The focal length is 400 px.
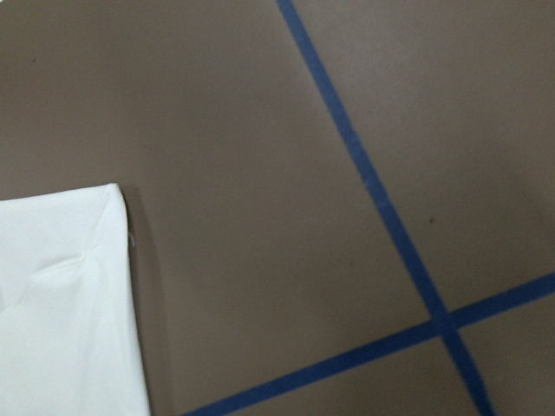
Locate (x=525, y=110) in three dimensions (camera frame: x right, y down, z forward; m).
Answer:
(0.145, -0.057, 0.235)

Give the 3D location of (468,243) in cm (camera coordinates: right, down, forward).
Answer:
(11.1, 2.2, 23.4)

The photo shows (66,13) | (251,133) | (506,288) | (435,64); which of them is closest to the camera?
(506,288)

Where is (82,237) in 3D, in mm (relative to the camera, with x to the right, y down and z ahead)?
(-150, 23, 308)

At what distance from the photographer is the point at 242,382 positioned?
0.26 metres

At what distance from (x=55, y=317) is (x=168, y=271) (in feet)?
0.32

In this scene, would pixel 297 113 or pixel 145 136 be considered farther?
pixel 145 136

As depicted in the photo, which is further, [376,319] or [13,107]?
[13,107]

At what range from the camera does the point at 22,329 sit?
31.2 cm

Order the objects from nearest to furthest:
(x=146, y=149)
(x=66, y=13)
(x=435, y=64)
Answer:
(x=435, y=64), (x=146, y=149), (x=66, y=13)

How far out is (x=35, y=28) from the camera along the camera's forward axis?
36.0 cm

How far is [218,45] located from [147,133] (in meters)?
0.09

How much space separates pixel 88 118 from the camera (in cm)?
32.8

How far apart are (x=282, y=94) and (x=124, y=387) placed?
22.9cm

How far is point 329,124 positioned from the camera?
0.881 feet

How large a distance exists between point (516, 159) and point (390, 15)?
0.12 metres

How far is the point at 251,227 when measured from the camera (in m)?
0.27

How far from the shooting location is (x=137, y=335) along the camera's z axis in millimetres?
283

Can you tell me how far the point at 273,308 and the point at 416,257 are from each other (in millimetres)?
95

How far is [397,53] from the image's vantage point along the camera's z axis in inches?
10.32

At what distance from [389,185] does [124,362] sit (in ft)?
0.70

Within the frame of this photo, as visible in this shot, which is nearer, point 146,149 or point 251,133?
point 251,133

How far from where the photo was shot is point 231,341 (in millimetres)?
266
